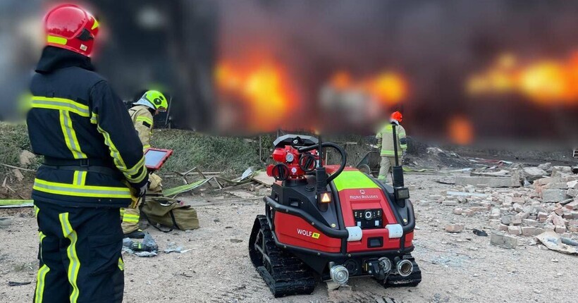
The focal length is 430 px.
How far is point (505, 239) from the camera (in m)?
5.055
